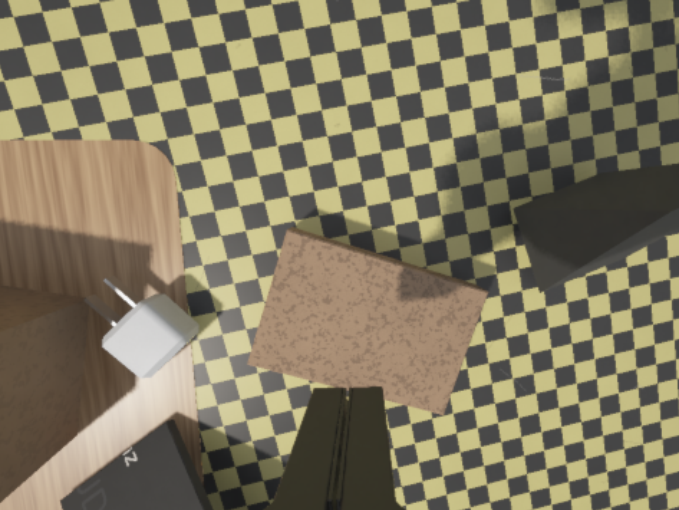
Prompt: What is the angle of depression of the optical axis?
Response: approximately 82°

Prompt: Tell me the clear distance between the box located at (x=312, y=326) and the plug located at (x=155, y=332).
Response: approximately 28 mm

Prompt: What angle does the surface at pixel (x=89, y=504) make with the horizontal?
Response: approximately 28°

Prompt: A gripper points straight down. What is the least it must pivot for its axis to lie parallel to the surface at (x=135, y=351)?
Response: approximately 90°

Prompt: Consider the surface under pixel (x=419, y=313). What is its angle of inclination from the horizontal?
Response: approximately 0°

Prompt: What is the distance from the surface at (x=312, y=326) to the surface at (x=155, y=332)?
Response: approximately 68 mm

